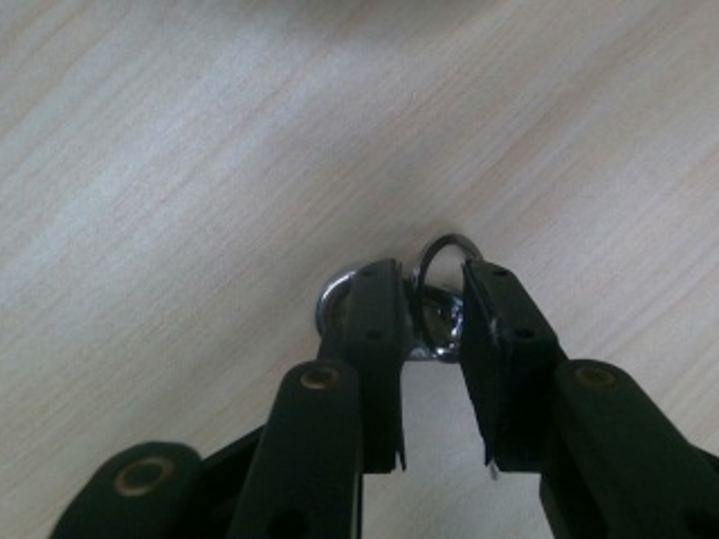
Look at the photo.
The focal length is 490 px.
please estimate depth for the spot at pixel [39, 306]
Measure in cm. 11.1 cm.
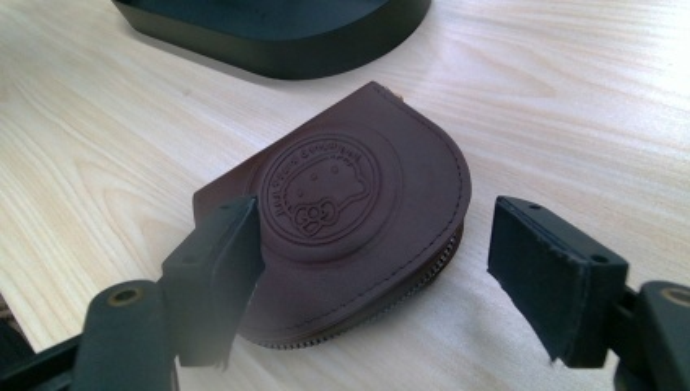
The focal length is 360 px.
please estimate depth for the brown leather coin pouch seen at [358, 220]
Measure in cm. 12.9 cm.
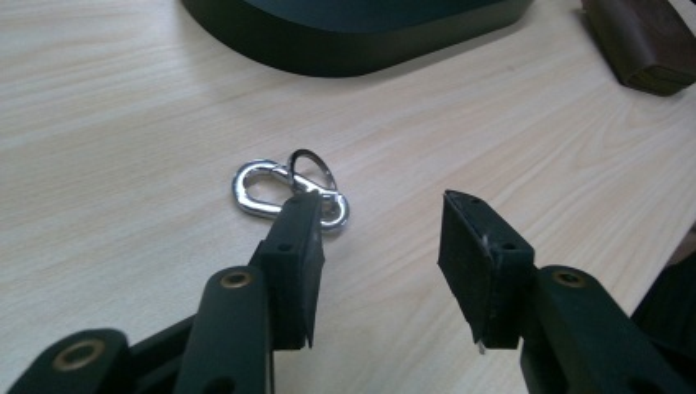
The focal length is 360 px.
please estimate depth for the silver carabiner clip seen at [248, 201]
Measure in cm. 14.0 cm.
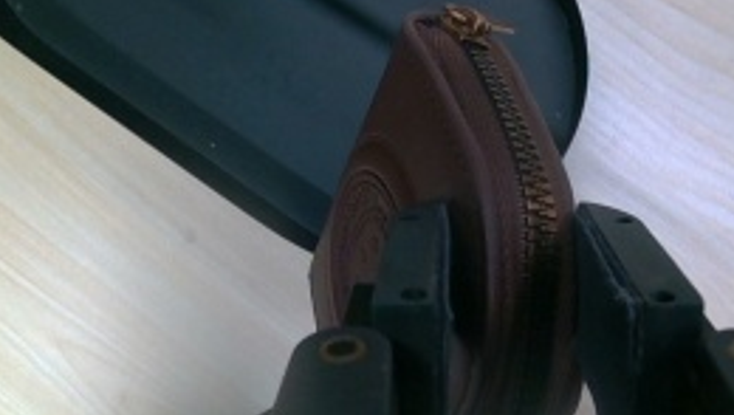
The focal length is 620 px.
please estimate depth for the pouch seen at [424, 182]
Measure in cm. 12.7 cm.
